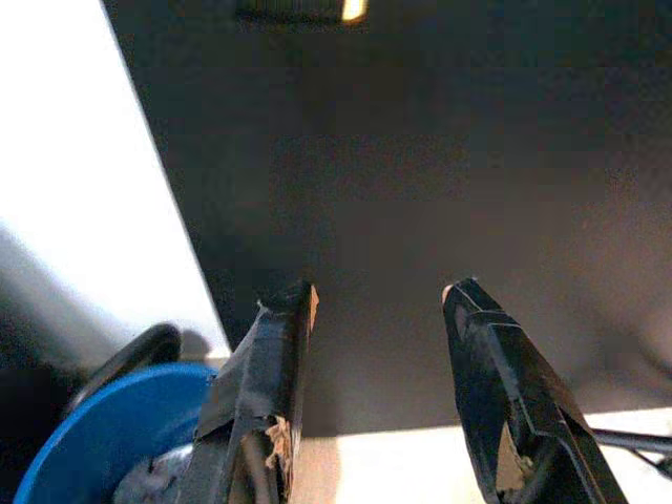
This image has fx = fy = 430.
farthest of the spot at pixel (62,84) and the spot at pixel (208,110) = The spot at pixel (62,84).
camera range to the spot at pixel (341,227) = 16.6in.
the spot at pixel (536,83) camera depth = 12.9in.
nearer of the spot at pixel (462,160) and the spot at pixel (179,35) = The spot at pixel (179,35).
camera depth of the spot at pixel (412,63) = 12.2in.
